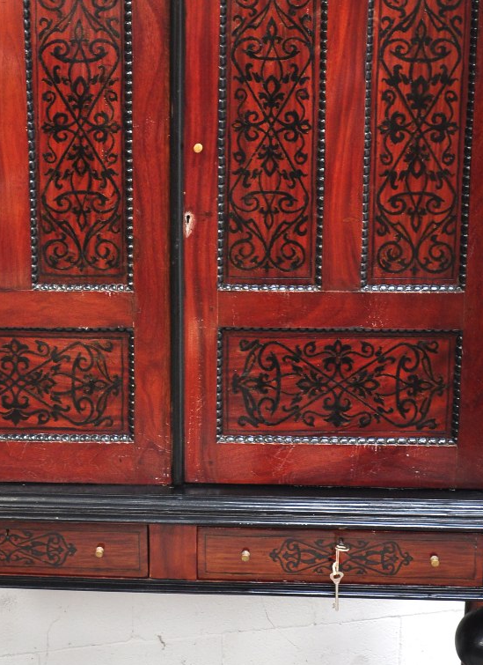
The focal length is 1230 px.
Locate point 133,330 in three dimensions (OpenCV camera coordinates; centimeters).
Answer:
(-21, 0, 235)

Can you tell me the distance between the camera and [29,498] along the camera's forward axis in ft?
7.78

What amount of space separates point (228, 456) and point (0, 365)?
0.48m

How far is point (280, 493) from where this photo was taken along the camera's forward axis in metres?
2.38

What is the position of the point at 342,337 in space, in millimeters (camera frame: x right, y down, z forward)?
(192, 10, 2349)

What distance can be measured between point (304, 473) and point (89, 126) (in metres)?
0.78

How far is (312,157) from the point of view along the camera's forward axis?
228 centimetres

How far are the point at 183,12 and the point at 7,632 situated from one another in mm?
1800

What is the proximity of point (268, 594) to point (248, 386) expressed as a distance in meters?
0.41

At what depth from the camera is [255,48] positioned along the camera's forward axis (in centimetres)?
224

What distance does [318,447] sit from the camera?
2.38 metres

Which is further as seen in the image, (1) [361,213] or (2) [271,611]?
(2) [271,611]

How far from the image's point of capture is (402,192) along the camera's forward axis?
2.29 meters

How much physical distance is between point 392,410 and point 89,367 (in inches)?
23.2

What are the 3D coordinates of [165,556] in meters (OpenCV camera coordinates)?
(-0.15, 0.44, 2.40)

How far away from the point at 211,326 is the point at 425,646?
1.57 m

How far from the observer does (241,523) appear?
92.4 inches

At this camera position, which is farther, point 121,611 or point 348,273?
point 121,611

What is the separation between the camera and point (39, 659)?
329 cm

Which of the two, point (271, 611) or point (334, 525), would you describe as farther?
point (271, 611)

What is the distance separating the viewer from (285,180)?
2.29m
